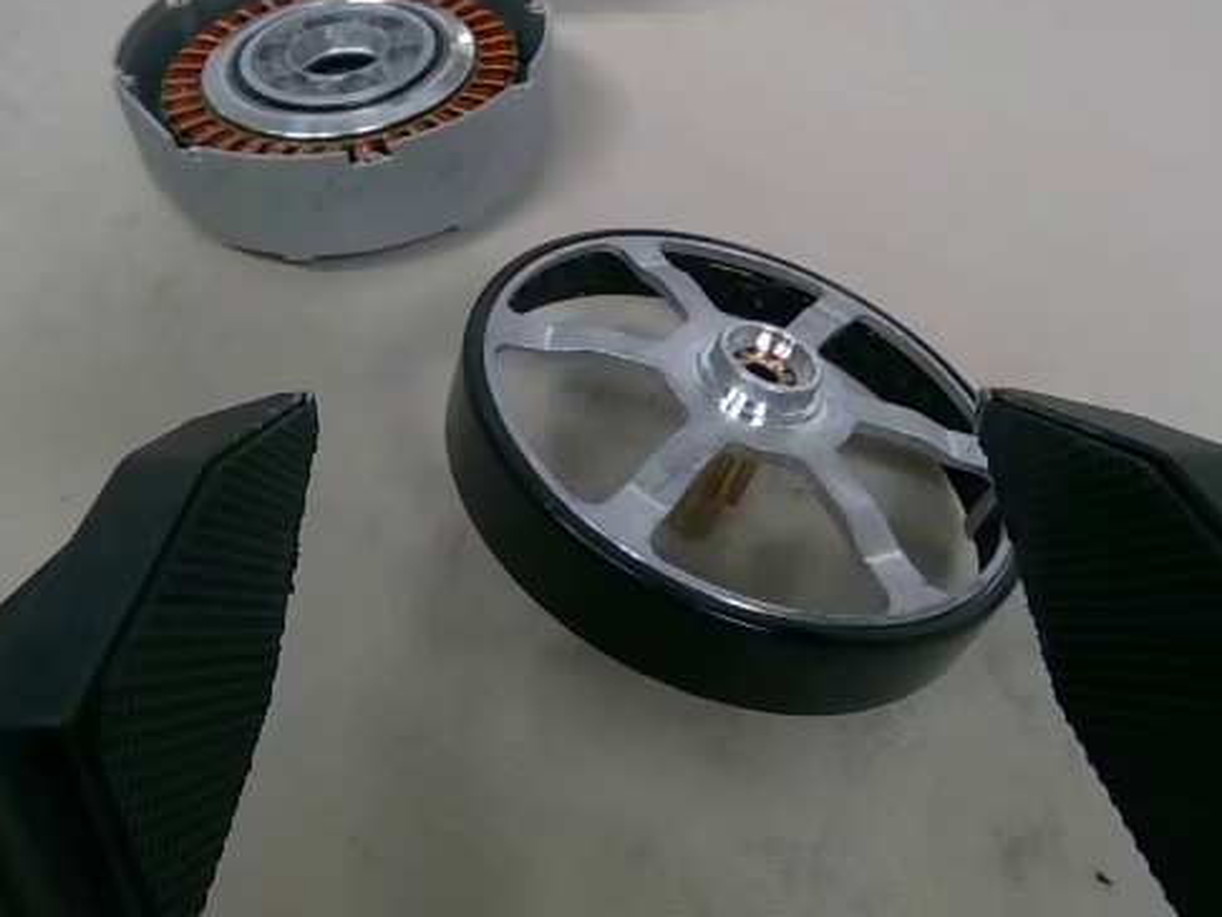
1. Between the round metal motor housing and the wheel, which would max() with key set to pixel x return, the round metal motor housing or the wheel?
the wheel
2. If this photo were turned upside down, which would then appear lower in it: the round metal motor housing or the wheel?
the round metal motor housing
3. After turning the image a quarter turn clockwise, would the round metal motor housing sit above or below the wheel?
above
